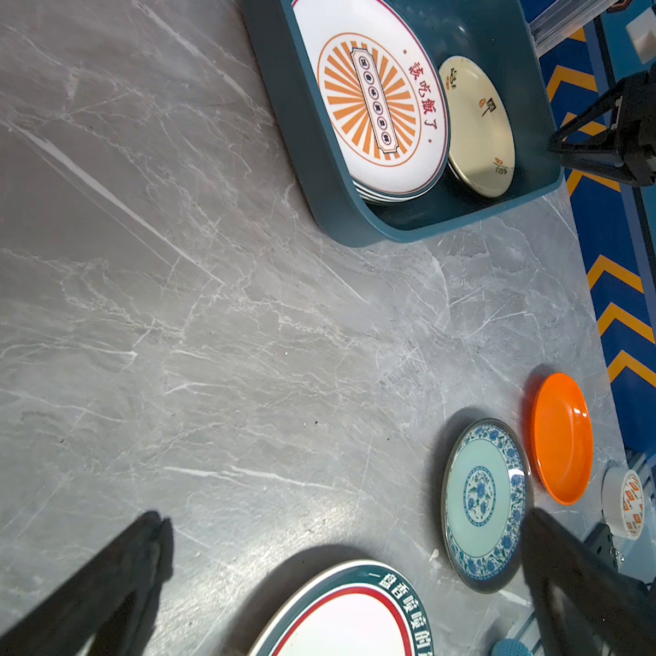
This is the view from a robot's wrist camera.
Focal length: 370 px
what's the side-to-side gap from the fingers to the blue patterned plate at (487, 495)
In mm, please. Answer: Right: 154 mm.
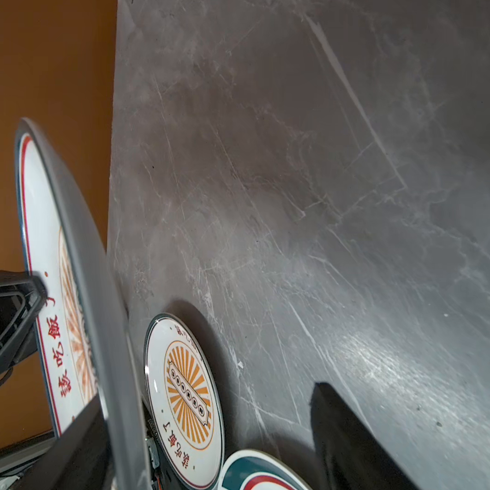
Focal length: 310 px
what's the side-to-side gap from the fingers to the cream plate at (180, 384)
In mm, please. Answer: Left: 39 mm.
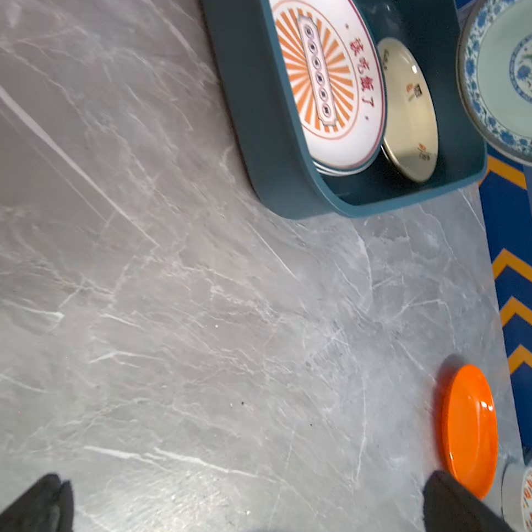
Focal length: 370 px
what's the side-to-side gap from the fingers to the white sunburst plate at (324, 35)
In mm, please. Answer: Right: 74 mm.
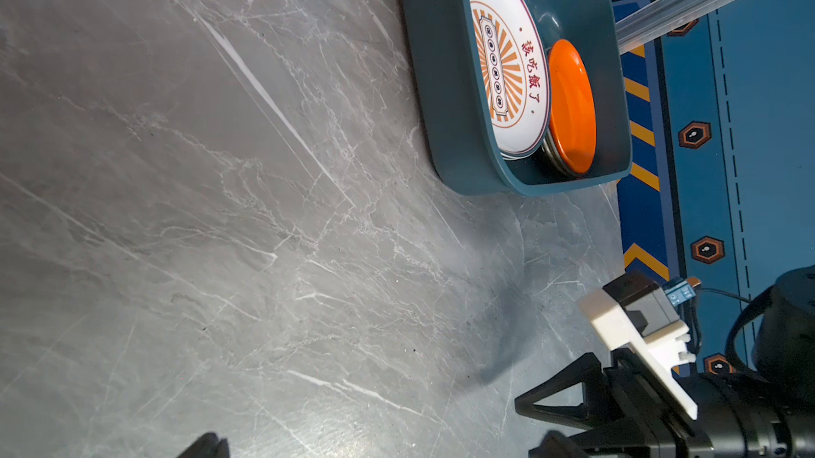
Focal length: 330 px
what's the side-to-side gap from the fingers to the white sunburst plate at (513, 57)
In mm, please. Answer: Right: 141 mm.
